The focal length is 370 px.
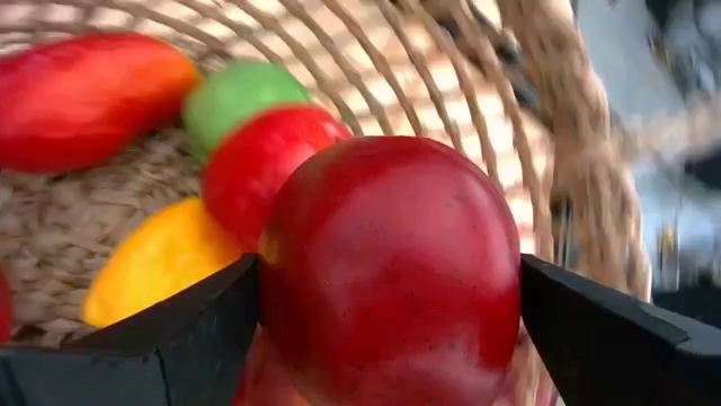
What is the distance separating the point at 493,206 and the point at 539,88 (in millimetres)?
118

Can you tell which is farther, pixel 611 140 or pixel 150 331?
pixel 611 140

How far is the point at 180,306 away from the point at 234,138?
10.1 centimetres

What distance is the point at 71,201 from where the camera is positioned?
20.5 cm

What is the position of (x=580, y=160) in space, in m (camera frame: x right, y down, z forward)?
(0.105, -0.021, 0.171)

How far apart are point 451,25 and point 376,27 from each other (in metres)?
0.047

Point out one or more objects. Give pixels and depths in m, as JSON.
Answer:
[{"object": "yellow-orange oval fruit", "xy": [158, 262], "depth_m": 0.171}, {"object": "green rounded fruit", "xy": [239, 96], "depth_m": 0.205}, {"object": "red-to-orange elongated fruit", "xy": [83, 96], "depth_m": 0.180}, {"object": "glossy dark-red round apple", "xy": [390, 271], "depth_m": 0.081}]

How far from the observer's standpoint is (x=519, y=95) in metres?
0.191

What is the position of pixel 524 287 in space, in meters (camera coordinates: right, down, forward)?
(0.046, 0.023, 0.100)

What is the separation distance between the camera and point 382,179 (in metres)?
0.086

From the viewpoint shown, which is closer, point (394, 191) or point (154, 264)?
point (394, 191)

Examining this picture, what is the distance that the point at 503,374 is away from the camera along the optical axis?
3.47 inches

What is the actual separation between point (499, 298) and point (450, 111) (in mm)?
170

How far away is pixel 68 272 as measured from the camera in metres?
0.195

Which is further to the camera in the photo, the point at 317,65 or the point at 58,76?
the point at 317,65

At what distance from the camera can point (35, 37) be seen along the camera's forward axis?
20.0cm

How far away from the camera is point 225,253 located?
0.179 meters

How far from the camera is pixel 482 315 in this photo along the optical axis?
82 mm
